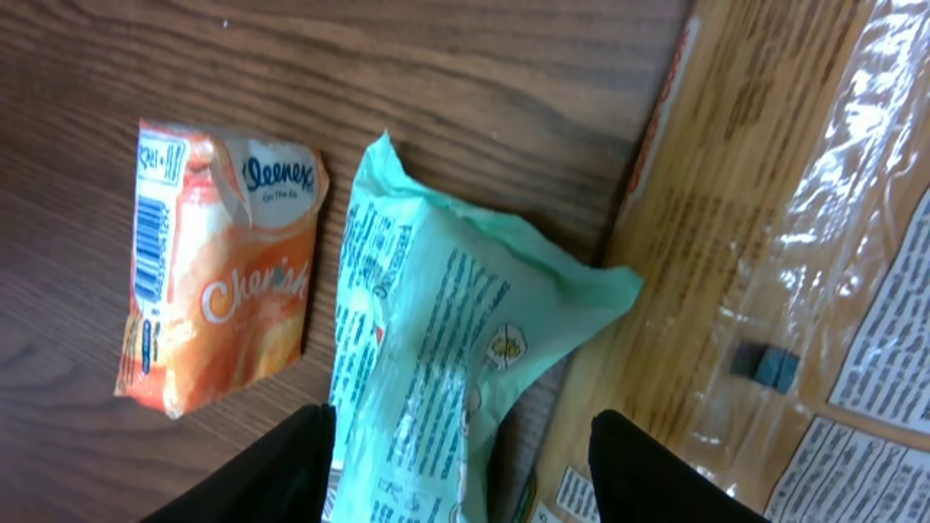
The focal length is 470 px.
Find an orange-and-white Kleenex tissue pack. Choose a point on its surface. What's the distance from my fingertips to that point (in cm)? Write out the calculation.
Where the fingertips would meet: at (459, 432), depth: about 9.5 cm
Orange-and-white Kleenex tissue pack: at (230, 186), depth: about 11.8 cm
Ahead = object depth - fingertip depth = 11.8 - 9.5 = 2.3 cm
Right of the fingertips: about -5.8 cm
Down from the fingertips: about -5.3 cm
Straight-line distance = sqrt(ahead^2 + right^2 + down^2) = sqrt(2.3^2 + (-5.8)^2 + (-5.3)^2) = 8.2 cm
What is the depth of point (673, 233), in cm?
10.3
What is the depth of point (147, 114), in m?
0.184
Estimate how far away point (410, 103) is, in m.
0.148
